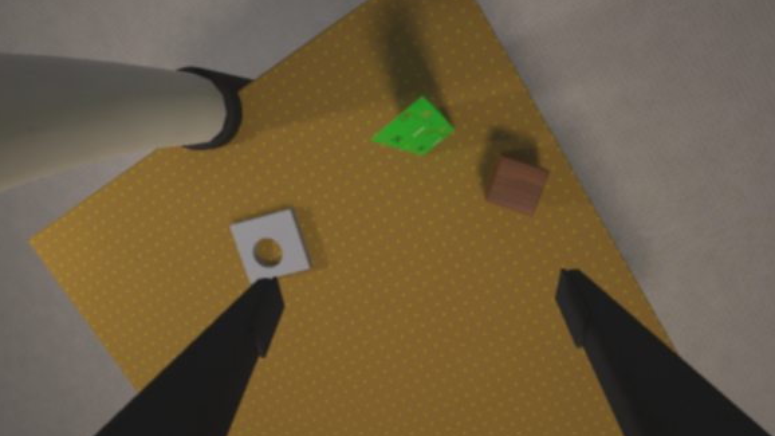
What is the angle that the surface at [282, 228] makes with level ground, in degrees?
0°.

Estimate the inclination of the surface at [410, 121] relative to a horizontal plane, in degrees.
80°.

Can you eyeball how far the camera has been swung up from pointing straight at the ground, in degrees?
18°.

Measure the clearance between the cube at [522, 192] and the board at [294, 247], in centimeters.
21.3cm.

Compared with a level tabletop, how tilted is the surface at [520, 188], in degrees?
0°.

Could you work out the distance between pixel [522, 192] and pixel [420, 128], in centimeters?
12.5cm.

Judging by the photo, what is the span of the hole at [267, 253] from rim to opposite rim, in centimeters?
3.6cm.

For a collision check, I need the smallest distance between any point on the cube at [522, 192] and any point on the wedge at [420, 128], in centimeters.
5.2cm.

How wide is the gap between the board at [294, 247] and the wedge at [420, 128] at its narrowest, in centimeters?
15.5cm.

